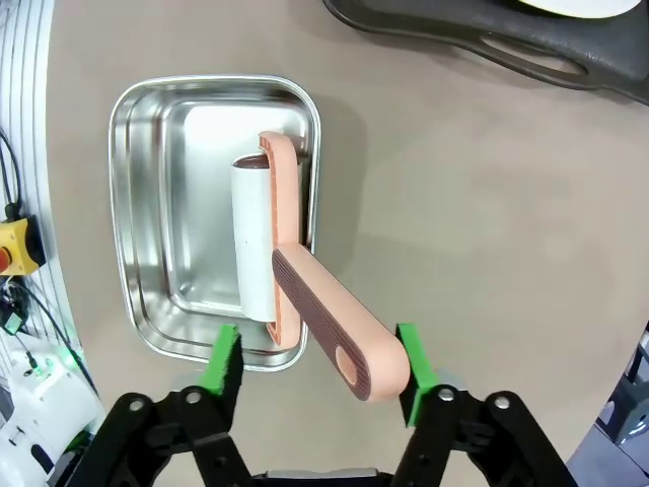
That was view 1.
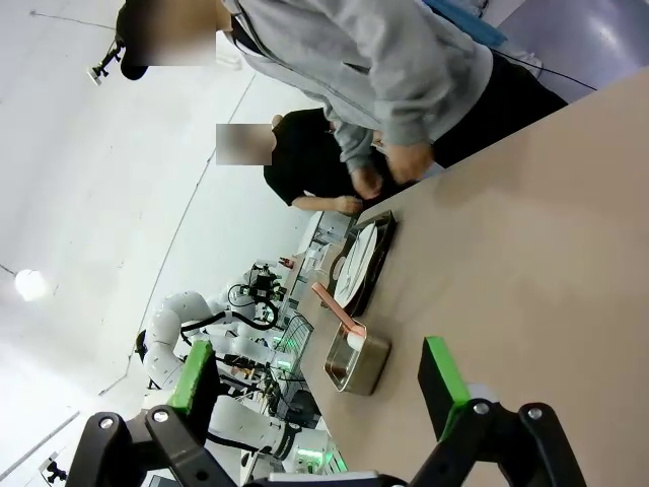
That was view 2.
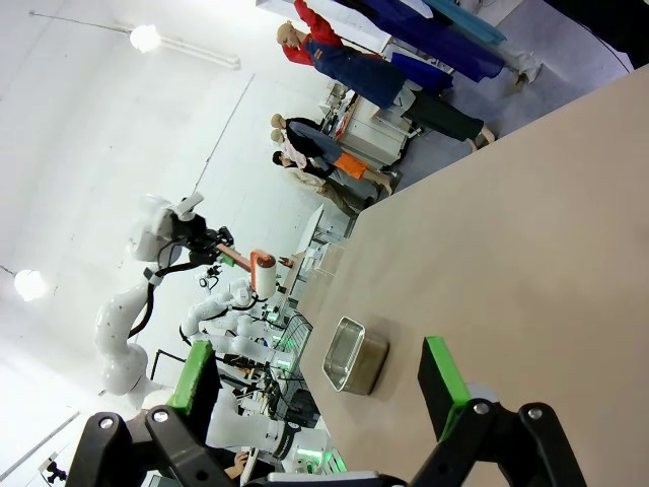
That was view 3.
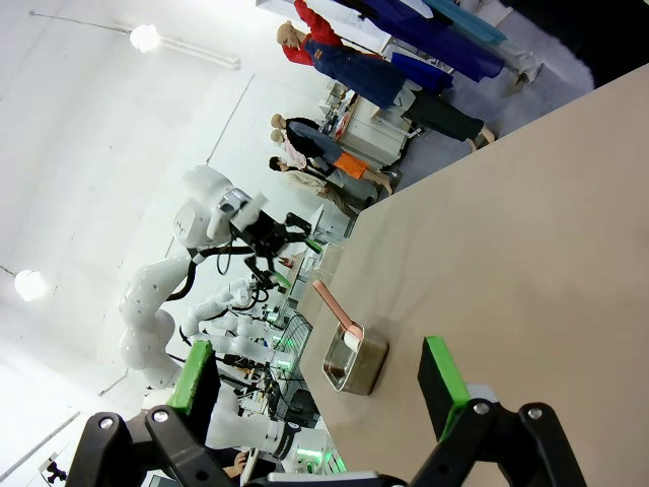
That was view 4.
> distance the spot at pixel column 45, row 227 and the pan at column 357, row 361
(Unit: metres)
About 4.806 m.
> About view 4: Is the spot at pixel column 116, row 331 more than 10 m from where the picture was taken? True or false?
false
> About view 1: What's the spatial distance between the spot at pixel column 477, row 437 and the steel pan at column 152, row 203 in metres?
0.244 m
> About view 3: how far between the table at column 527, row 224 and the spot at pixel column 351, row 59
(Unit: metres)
2.132 m or so.
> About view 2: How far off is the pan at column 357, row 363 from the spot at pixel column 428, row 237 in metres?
My estimate is 0.267 m.
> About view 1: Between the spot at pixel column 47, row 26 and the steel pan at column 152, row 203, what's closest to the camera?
It looks like the steel pan at column 152, row 203 is nearer.
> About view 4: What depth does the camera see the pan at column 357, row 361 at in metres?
Approximately 0.596 m.
